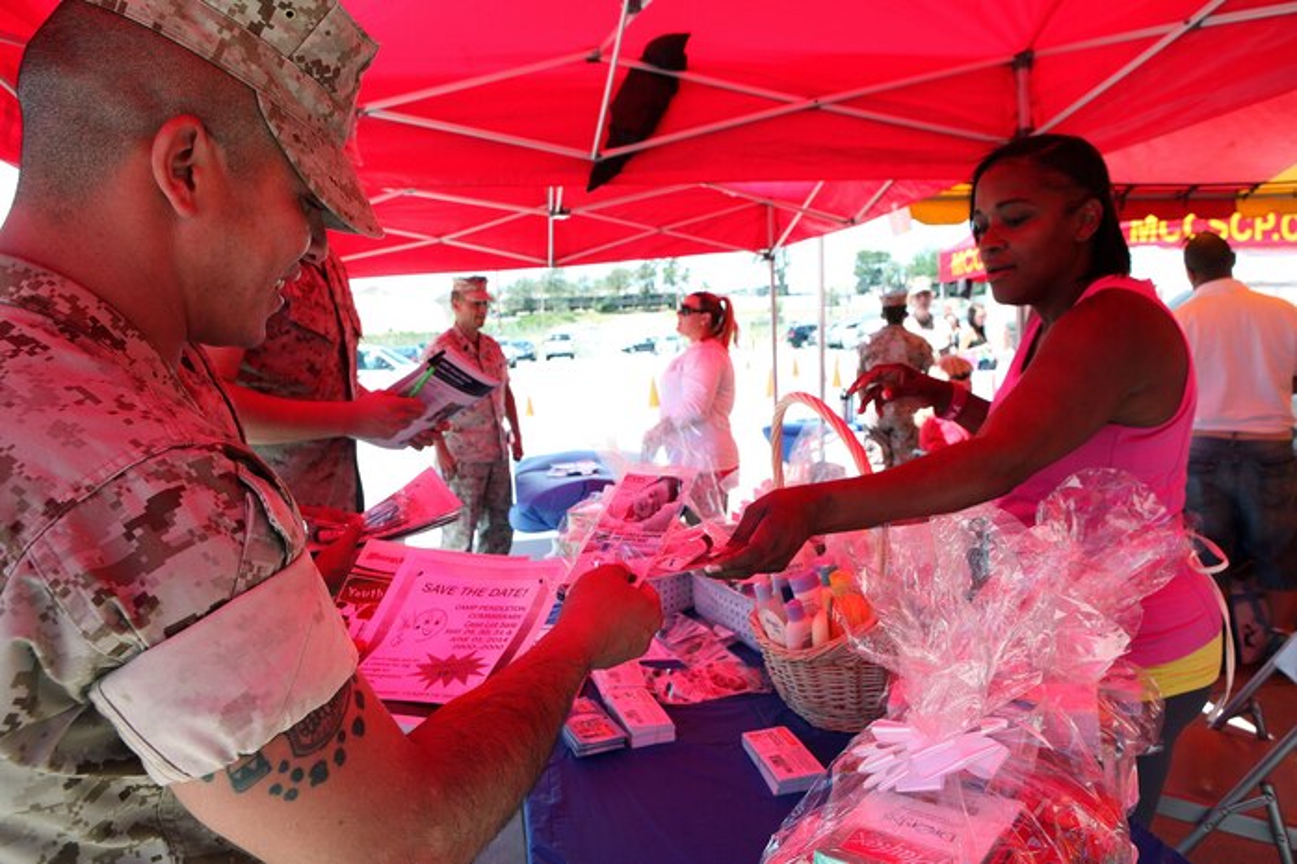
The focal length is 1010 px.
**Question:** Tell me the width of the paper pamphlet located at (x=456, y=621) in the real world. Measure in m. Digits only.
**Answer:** 0.21

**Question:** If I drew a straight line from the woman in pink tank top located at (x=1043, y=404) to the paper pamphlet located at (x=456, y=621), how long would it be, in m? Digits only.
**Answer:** 0.98

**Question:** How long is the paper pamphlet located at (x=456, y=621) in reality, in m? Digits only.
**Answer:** 0.32

